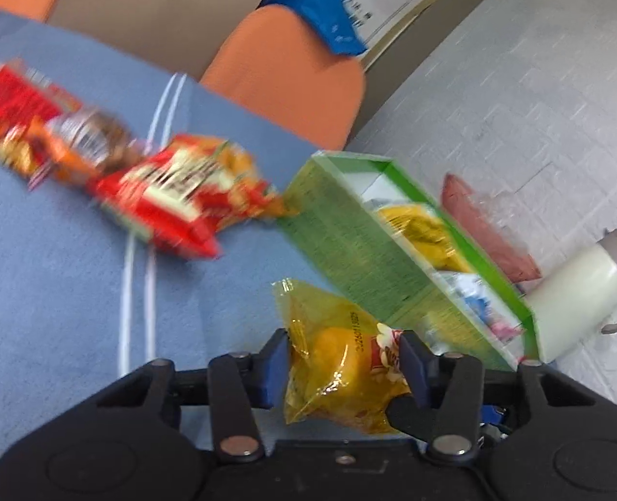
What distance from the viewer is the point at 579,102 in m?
0.595

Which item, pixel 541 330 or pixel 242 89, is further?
pixel 242 89

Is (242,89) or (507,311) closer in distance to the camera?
(507,311)

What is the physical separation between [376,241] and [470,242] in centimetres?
21.1

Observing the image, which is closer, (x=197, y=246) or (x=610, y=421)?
(x=610, y=421)

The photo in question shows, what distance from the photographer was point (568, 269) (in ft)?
1.563

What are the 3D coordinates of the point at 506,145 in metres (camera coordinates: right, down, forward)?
(0.466, -0.255, 0.739)

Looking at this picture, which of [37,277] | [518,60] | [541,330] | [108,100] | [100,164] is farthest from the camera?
[518,60]

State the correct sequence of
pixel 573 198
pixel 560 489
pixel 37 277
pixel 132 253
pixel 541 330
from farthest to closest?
1. pixel 573 198
2. pixel 541 330
3. pixel 132 253
4. pixel 37 277
5. pixel 560 489

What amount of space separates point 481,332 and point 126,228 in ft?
0.796

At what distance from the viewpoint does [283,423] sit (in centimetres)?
16.1

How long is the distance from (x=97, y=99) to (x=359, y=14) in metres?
0.914

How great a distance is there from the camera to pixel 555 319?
469 mm

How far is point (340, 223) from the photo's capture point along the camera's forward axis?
0.269 meters

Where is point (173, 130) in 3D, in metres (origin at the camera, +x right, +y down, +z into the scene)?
(-0.124, -0.108, 0.299)

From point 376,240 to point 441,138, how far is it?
2.560ft

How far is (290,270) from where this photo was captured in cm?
26.6

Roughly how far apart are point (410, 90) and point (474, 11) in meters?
0.370

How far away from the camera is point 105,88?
27.5cm

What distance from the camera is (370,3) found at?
86.7cm

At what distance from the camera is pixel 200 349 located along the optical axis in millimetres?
171

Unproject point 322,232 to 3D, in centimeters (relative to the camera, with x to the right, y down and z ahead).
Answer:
(1.0, -1.4, 27.9)
